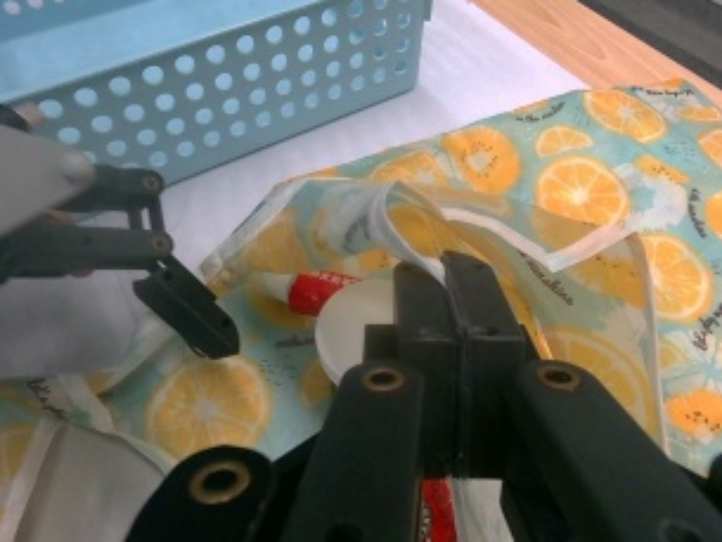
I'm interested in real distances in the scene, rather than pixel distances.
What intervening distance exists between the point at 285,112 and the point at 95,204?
128 mm

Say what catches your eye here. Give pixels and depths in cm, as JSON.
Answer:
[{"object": "tube", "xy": [313, 292], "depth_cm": 21.5}, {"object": "bag", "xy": [720, 221], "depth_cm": 24.8}]

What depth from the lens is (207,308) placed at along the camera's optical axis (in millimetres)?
195

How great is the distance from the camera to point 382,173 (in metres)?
0.28

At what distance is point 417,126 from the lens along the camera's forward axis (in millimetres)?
308

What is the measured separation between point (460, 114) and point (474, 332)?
0.26m

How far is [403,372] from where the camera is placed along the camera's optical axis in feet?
0.24

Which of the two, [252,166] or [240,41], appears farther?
[252,166]

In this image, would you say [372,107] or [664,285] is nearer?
[664,285]

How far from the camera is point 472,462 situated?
79 millimetres

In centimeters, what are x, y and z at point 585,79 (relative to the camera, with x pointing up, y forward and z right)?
(13.9, 36.2, 16.3)

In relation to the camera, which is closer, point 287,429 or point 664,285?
point 287,429

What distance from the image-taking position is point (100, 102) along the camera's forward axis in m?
0.23

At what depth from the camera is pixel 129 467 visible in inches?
8.15

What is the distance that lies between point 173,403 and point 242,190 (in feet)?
0.39

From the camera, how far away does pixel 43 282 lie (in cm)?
25.9

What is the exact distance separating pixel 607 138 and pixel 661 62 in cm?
15.0

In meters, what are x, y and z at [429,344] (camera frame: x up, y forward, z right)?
(-0.011, 0.080, 0.011)
